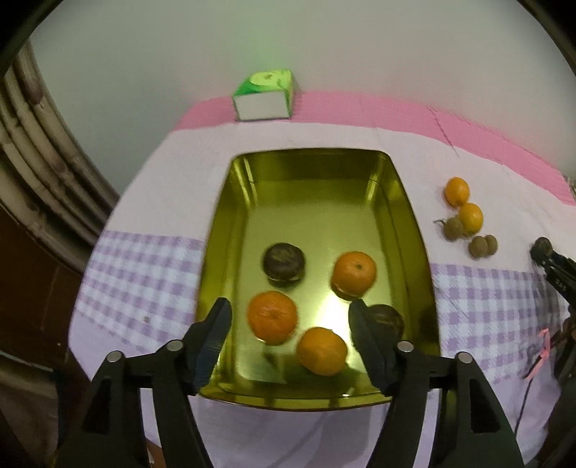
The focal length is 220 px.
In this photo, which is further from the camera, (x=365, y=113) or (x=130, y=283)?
(x=365, y=113)

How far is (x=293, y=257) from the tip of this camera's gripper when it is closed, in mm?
63

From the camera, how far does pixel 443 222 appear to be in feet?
0.695

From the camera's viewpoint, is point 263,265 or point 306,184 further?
point 306,184

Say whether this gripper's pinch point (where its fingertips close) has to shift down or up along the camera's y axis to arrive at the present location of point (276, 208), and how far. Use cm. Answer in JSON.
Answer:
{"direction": "up", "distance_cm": 7.3}

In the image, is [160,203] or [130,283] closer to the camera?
[130,283]

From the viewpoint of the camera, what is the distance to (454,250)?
19.9 centimetres

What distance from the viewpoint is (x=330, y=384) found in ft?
0.499

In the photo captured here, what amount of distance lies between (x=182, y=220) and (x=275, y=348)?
182 mm

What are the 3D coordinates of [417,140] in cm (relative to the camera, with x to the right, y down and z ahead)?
(21.8, -17.5, 30.0)

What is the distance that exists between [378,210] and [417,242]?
0.259ft

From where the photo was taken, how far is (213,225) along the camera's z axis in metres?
0.181

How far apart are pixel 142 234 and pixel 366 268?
0.266 m

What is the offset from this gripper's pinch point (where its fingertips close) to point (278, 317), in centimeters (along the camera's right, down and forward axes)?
(-0.7, 1.8, 2.3)

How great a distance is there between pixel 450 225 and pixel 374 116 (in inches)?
10.23

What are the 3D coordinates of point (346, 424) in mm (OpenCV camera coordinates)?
(48, 149, 132)

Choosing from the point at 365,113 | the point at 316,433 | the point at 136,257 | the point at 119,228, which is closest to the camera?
the point at 316,433

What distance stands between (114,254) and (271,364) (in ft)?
0.818

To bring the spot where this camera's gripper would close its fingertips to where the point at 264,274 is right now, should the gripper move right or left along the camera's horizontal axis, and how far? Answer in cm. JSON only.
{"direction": "left", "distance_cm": 2.3}

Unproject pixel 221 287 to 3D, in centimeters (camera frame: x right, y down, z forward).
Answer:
(-6.2, 4.0, 19.3)

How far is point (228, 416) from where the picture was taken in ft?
0.464

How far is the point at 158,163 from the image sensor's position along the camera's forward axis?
1.058 ft

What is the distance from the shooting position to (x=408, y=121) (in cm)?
33.2

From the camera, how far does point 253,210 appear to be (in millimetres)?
244

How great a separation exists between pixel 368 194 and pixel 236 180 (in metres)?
0.153

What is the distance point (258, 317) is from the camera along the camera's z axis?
15.5cm

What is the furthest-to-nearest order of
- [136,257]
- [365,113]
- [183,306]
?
[365,113] → [136,257] → [183,306]
